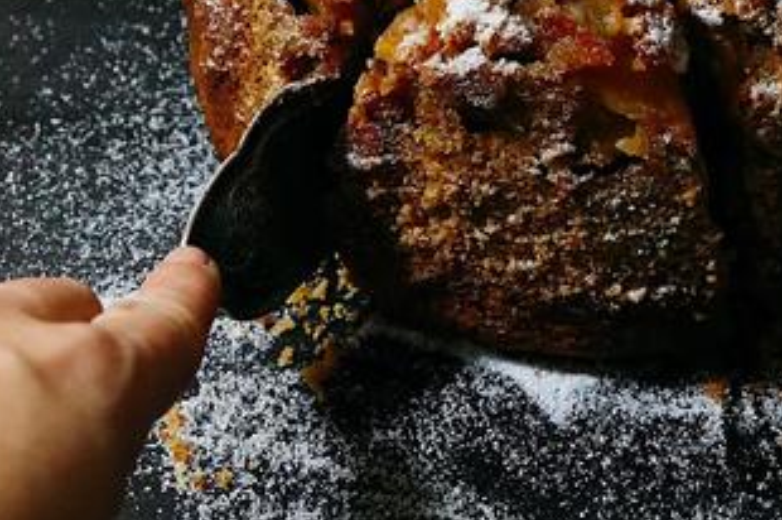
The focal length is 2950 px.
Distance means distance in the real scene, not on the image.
direct distance the spot at (286, 175)–the spot at (399, 82)	4 centimetres
the cake server located at (273, 198) distance to camera	76 centimetres
the spot at (399, 82) depth estimate	75 centimetres
measured depth of the spot at (510, 54)	74 centimetres
the spot at (467, 412) z-depth	77 centimetres
the spot at (286, 175) z distance from camera	76 centimetres
